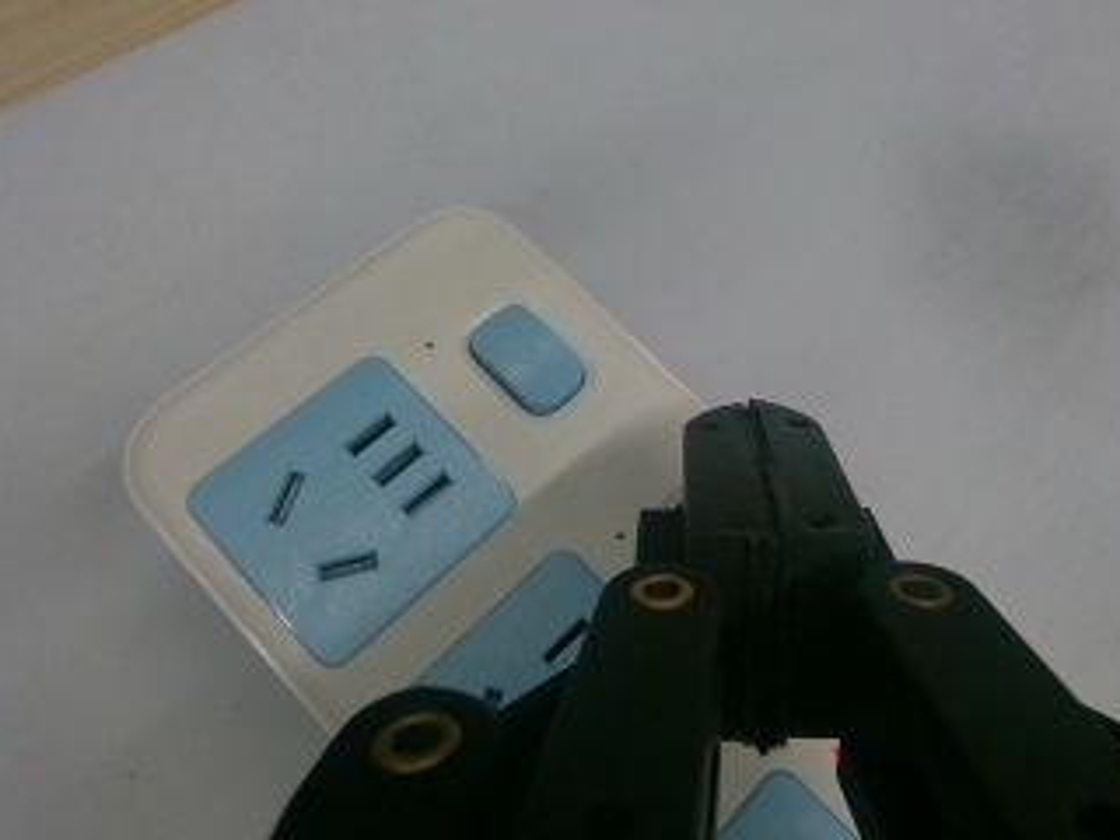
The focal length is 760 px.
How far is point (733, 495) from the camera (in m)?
0.09
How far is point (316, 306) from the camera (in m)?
0.12
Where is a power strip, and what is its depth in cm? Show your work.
Location: (393, 477)
Edges: (247, 632), (613, 322)
Size in the image = √((613 − 247)² + (632 − 322)²) = 480 px
True size ≈ 6.9 cm
Distance = focal length × true size / size in the image = 760 × 6.9 / 480 = 10.9 cm
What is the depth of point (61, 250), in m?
0.15
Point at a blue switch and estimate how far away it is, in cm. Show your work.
Location: (530, 358)
Edges: (486, 318), (568, 400)
Size in the image = √((568 − 486)² + (400 − 318)²) = 116 px
True size ≈ 1.9 cm
Distance = focal length × true size / size in the image = 760 × 1.9 / 116 = 12.4 cm
